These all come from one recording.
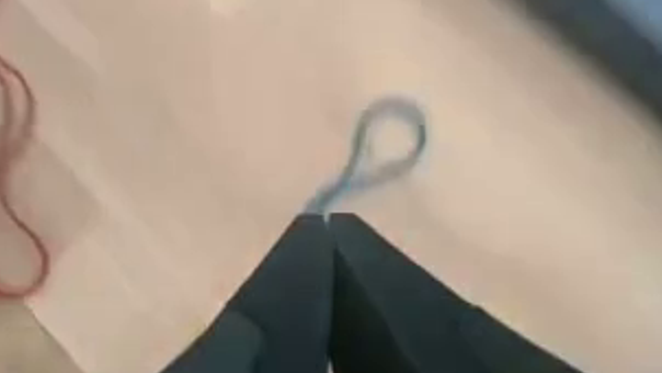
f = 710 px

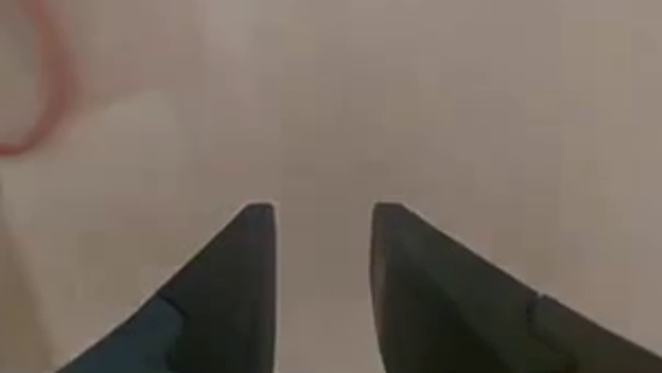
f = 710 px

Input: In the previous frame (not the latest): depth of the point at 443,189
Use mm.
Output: 306 millimetres.
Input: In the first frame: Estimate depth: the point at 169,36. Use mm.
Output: I'd say 302 millimetres.
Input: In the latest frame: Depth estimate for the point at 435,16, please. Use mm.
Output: About 132 millimetres.
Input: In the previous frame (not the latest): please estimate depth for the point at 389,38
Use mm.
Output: It's about 319 millimetres away.
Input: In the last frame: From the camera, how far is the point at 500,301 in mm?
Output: Estimated at 78 millimetres.
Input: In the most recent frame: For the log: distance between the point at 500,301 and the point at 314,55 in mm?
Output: Estimated: 66 millimetres.
